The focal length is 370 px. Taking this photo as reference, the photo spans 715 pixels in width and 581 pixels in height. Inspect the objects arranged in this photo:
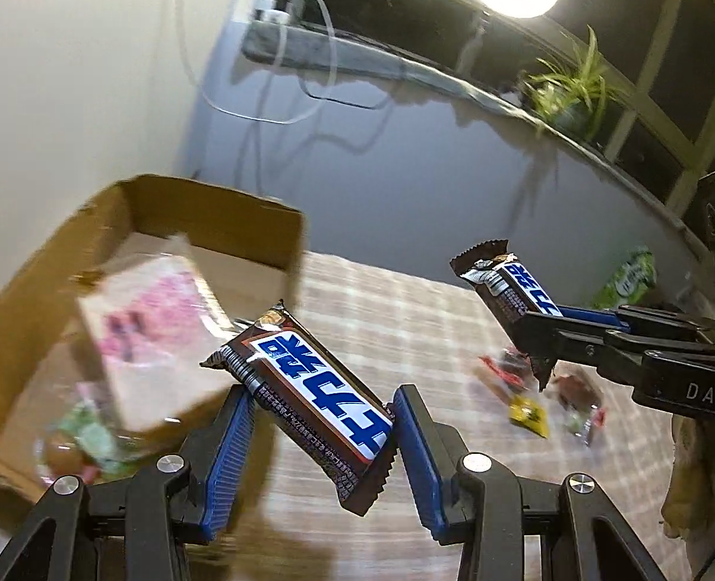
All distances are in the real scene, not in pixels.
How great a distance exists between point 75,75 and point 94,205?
119mm

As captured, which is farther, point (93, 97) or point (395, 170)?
point (395, 170)

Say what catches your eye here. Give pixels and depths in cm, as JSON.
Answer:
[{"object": "open brown cardboard box", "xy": [207, 220], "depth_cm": 29.6}, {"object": "brown-and-blue wrapped chocolate bar", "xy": [311, 398], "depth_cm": 10.5}]

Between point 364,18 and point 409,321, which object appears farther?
point 364,18

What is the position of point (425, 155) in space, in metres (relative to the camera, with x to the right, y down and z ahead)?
(0.142, -0.274, 0.705)

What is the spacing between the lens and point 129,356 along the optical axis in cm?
16.3

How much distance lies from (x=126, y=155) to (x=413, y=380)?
39.4 cm

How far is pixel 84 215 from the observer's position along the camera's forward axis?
211mm

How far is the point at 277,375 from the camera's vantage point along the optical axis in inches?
4.16

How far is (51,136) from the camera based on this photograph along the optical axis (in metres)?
0.193

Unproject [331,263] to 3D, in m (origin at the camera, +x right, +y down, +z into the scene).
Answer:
(-0.025, -0.026, 0.357)

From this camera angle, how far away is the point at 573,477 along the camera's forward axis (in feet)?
0.225

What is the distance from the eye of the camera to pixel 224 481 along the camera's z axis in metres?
0.075

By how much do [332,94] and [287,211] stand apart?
1.473 ft

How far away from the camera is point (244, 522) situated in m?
0.160

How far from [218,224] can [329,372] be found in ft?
0.756

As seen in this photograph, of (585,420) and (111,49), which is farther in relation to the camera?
(585,420)

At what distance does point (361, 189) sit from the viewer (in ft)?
2.459
